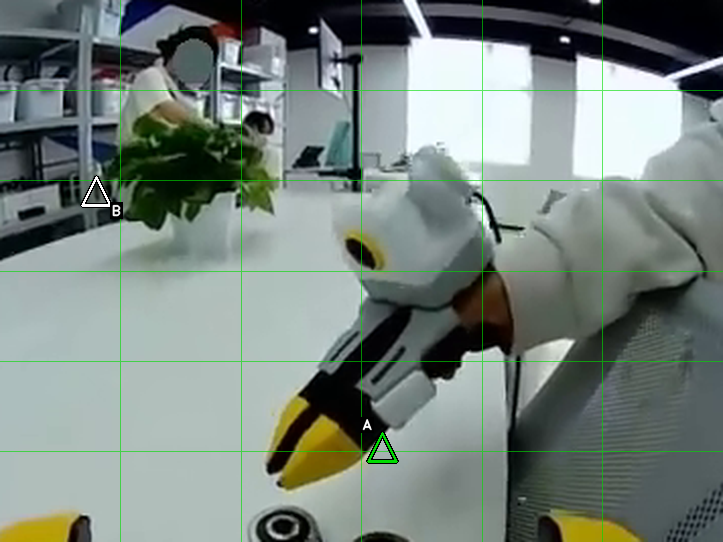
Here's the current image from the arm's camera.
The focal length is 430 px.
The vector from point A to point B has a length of 2.60m.
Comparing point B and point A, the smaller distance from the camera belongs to point A.
